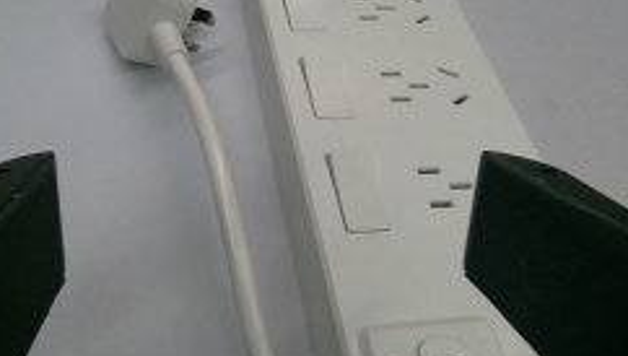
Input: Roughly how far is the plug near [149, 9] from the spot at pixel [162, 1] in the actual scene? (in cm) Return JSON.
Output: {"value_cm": 0.7}
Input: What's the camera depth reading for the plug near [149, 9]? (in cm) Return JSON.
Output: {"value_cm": 20.2}
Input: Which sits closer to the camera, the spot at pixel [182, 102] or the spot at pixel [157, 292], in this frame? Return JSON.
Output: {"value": "spot at pixel [157, 292]"}
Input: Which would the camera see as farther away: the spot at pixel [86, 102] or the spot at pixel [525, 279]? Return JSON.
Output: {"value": "spot at pixel [86, 102]"}
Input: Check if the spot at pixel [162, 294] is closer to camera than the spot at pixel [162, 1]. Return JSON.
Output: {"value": true}
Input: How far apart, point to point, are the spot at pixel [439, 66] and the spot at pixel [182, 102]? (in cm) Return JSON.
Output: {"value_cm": 9.8}
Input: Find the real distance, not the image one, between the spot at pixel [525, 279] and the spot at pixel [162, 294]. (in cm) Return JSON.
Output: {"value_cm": 11.1}
